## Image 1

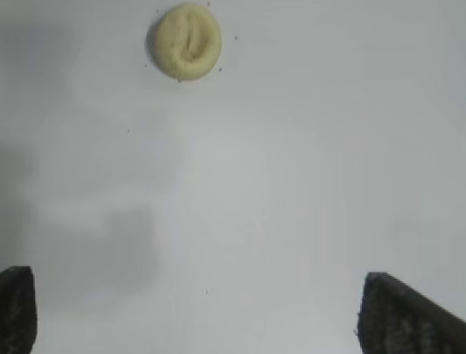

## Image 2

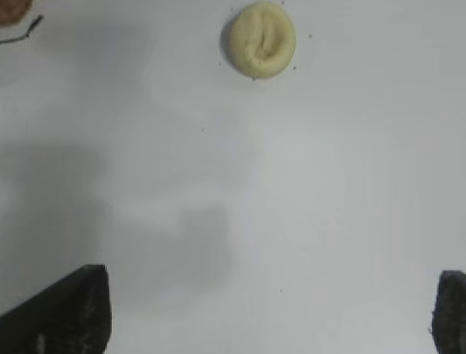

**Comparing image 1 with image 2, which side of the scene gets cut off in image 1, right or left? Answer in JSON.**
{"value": "left"}

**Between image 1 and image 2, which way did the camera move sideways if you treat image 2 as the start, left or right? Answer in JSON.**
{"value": "right"}

